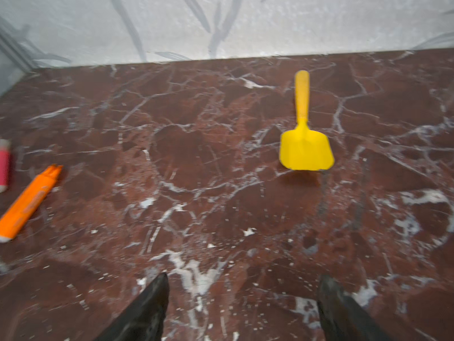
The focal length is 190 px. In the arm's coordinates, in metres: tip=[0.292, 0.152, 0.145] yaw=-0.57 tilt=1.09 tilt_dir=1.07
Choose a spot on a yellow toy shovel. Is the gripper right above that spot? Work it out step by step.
Yellow toy shovel: pixel (305, 149)
Going straight down, the gripper lands at: (257, 301)
Error right in the picture ≈ 0.083 m
Error up in the picture ≈ 0.178 m
Picture right, in the arm's axes = (cos(yaw), sin(yaw)) = (cos(-0.57), sin(-0.57)) = (0.842, -0.540)
Picture up, in the arm's axes = (-sin(yaw), cos(yaw)) = (0.540, 0.842)
Move = error right · picture right + error up · picture up = 0.083 · (0.842, -0.540) + 0.178 · (0.540, 0.842) = (0.166, 0.105) m
New position = tip + move = (0.292, 0.152) + (0.166, 0.105) = (0.458, 0.257) m
Distance to move = √(0.166² + 0.105²) = 0.196 m
Lined up (within 0.02 m)? 0.196 ≥ 0.02, so no
